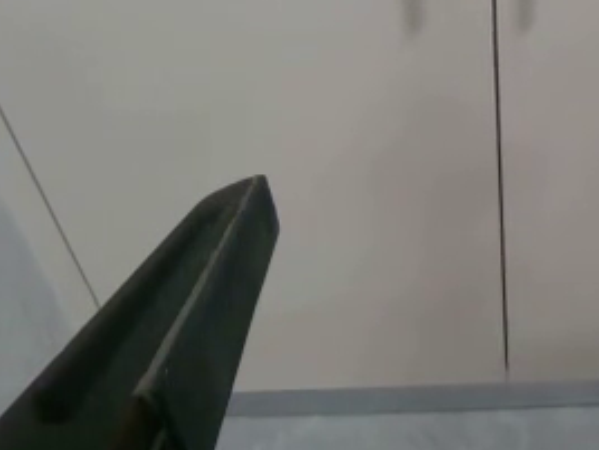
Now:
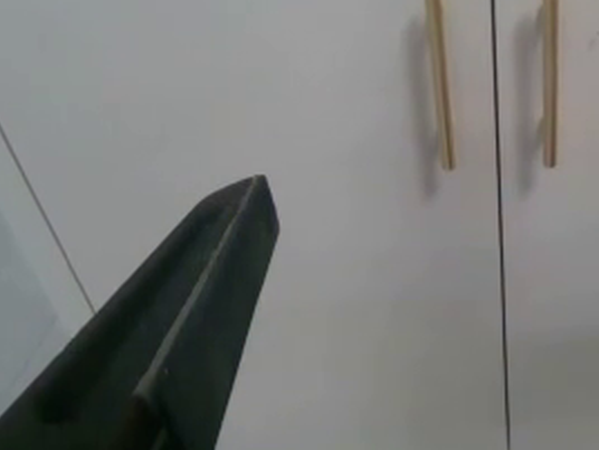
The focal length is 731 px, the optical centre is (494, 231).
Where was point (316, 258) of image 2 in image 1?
[287, 112]
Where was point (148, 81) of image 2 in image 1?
out of view
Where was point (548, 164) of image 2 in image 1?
out of view
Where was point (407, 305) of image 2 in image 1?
[391, 175]
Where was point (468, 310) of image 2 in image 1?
[460, 181]
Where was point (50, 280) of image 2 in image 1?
out of view
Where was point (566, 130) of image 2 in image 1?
out of view
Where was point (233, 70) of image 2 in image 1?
out of view
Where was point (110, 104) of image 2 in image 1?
out of view
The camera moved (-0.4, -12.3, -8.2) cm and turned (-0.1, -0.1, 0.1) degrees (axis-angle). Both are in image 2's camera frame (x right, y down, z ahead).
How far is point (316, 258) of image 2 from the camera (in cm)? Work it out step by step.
Same point in image 1: (287, 112)
Lens distortion: small
With the camera's turn undone = (287, 112) rotated by (0.1, 0.1, -0.1) degrees = (288, 111)
Parallax in y = 111 - 258 = -147 px
Pixels from centre = 111 - 231 = -120 px
Depth = (focal length * move down - pixels from centre * move ahead) / parallax = (731 * (-12.3) - (-120) * (-8.2)) / (-147) = (-8991.3 - 984) / (-147) = -9975.3 / (-147) = 67.9 cm
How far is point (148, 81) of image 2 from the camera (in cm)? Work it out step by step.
Same point in image 1: out of view, so can't triangulate
Estimated depth ≈ 56.1 cm
